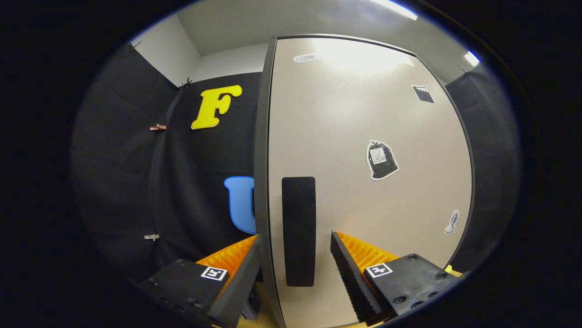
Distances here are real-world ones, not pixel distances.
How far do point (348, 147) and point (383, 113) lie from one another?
79 mm

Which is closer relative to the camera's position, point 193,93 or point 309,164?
point 309,164

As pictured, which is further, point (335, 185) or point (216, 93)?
point (216, 93)

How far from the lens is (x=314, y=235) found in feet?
0.432

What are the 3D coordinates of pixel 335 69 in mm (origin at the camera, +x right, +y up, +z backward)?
(69, 169, -190)

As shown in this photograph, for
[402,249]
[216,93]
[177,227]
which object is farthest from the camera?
[216,93]

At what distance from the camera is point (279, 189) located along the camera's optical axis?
170 mm

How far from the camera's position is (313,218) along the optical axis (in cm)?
13.4

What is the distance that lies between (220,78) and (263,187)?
1.014 metres

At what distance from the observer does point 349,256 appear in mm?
85

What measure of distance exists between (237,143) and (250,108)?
22.9cm

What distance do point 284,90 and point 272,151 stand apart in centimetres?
10.4

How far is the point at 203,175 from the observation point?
0.692m

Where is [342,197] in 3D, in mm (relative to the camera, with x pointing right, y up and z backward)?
(57, -43, -159)

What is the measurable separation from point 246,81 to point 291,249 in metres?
0.965

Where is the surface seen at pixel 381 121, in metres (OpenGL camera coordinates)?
(0.118, 0.063, -0.166)

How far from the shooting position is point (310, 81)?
0.629ft

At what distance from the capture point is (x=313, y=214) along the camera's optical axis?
135mm

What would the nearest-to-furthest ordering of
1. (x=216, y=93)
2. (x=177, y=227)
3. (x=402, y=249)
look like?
(x=402, y=249) → (x=177, y=227) → (x=216, y=93)

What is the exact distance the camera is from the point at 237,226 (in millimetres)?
663

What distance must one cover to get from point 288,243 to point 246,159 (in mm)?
617

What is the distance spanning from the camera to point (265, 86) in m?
0.201

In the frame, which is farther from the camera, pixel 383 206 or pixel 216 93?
pixel 216 93
